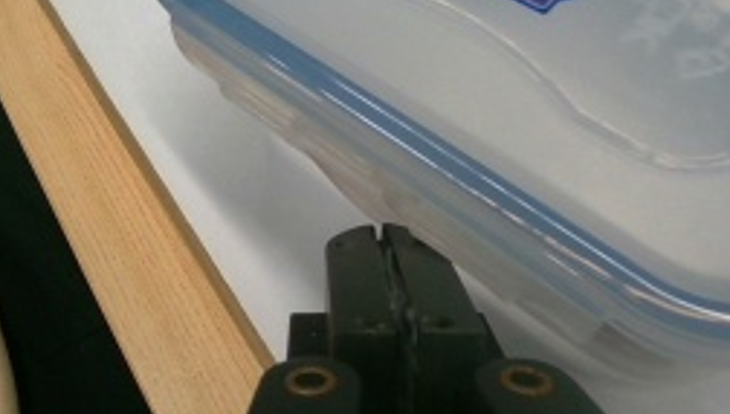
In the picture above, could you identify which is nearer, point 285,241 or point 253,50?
point 253,50

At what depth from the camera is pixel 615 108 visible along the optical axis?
0.082m

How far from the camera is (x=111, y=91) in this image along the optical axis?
173 millimetres

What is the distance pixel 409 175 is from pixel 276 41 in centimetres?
3.2

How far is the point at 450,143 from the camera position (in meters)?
0.084

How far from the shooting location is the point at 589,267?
0.244ft

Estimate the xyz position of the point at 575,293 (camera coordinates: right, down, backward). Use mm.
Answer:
(25, 10, -76)

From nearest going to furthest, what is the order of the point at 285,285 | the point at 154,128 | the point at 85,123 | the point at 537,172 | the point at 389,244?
the point at 537,172, the point at 389,244, the point at 285,285, the point at 154,128, the point at 85,123

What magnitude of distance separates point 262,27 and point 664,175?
2.45 inches

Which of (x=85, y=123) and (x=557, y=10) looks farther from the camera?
(x=85, y=123)

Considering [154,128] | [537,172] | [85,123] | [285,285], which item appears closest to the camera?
[537,172]

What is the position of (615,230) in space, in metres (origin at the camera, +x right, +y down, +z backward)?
(0.029, 0.003, -0.075)

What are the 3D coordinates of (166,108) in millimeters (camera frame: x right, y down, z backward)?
(-53, -26, -166)

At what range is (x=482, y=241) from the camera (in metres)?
0.084

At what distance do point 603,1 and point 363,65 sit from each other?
34mm

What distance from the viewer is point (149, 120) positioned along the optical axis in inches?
6.52

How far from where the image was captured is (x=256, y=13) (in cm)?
10.2

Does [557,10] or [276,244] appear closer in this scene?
[557,10]

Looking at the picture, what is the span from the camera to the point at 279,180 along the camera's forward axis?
0.149 m

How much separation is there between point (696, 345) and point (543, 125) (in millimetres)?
32

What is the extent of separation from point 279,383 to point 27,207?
0.234 metres

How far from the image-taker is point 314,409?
6.4 cm
